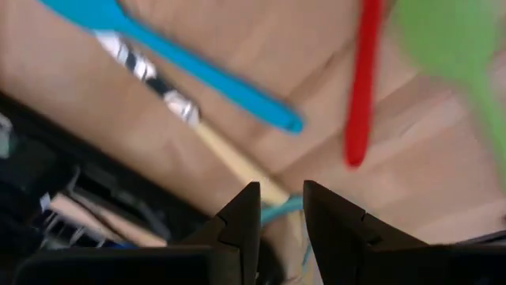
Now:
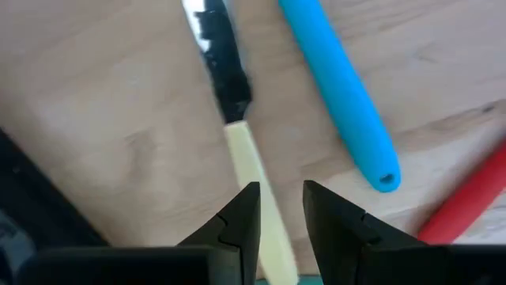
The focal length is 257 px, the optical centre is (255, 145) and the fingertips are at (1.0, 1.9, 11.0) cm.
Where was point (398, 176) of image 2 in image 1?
[299, 122]
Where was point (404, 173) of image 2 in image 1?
[306, 117]
